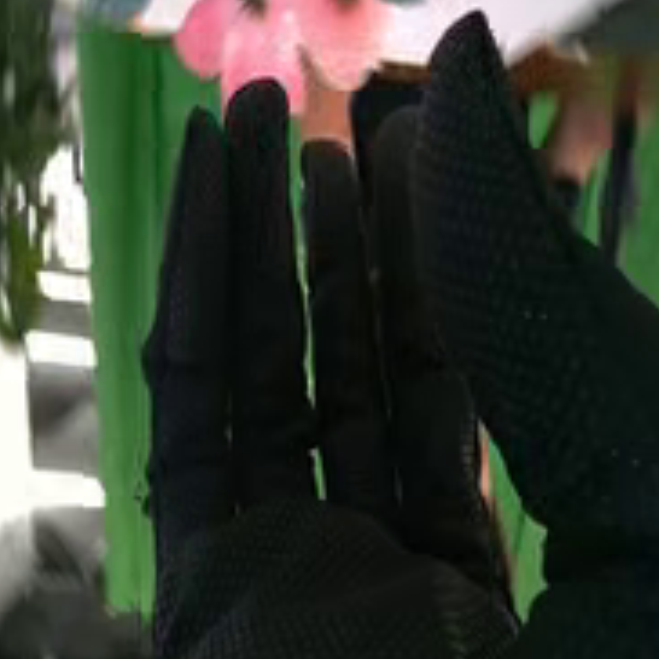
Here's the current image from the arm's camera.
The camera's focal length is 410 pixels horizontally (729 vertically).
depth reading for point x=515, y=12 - 22.9 centimetres.
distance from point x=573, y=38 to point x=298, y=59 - 16.7 centimetres.
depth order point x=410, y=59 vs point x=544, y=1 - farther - Point x=410, y=59.
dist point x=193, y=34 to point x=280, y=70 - 5.1 centimetres.
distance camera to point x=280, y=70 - 24.3 centimetres.
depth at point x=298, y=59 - 25.1 centimetres.
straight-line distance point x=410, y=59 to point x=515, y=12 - 10.8 centimetres.
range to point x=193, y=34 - 23.4 centimetres.
